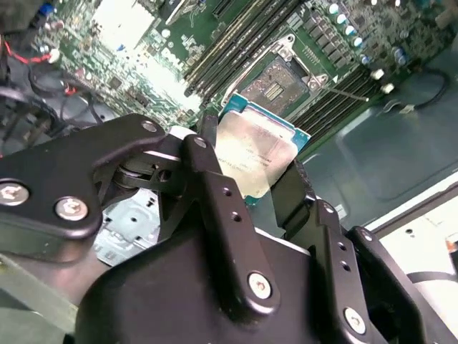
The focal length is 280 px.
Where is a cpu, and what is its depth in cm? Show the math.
Position in the image: (253, 154)
Edge pixels: (216, 127), (284, 171)
Size in pixels = √((284 − 216)² + (171 − 127)²) = 81 px
Real size ≈ 4.4 cm
Distance = focal length × real size / size in pixels = 280 × 4.4 / 81 = 15.2 cm
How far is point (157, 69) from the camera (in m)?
0.301
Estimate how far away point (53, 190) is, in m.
0.065
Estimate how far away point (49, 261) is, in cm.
6.1
